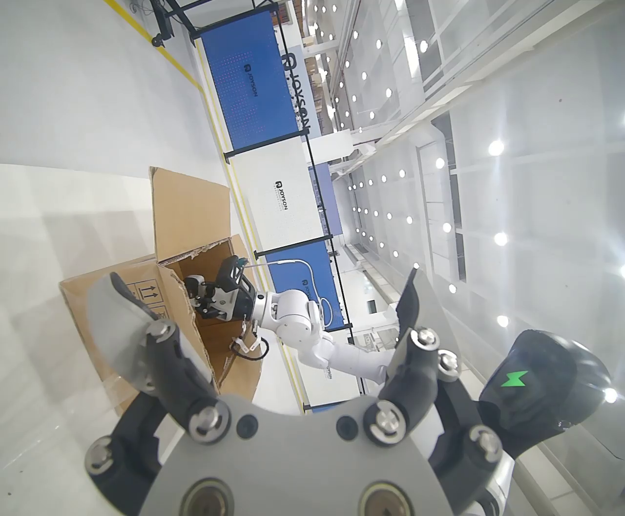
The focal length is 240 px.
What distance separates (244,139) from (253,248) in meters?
1.445

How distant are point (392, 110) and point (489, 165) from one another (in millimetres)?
2900

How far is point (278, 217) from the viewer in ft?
10.599

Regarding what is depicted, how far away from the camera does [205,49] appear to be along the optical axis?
2.777 meters

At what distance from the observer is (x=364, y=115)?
22.000 ft

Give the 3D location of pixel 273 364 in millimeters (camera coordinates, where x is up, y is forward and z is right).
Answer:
(-1425, 3236, -350)

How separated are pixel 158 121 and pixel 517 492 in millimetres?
6137

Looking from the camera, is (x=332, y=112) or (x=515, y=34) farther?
(x=332, y=112)

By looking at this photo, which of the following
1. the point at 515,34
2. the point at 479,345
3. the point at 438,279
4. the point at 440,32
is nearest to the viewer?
the point at 515,34

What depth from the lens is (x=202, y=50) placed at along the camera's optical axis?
2788 millimetres

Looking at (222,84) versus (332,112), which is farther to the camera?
(332,112)

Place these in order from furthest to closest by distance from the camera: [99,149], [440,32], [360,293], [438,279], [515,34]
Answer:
[360,293] > [438,279] > [440,32] > [515,34] > [99,149]

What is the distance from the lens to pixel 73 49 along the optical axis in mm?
1042

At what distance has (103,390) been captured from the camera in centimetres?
34.1

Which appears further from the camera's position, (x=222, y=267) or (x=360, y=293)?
(x=360, y=293)

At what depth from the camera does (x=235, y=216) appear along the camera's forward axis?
121.48 inches

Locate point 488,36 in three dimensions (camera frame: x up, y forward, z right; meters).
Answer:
(3.466, 3.175, 2.906)

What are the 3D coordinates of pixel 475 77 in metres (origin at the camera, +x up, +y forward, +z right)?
(3.103, 3.634, 2.974)

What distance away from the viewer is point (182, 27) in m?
2.578

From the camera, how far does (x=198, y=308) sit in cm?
46.4

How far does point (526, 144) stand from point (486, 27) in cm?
187.0

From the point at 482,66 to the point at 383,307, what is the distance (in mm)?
5829

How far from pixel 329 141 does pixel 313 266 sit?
3.982m
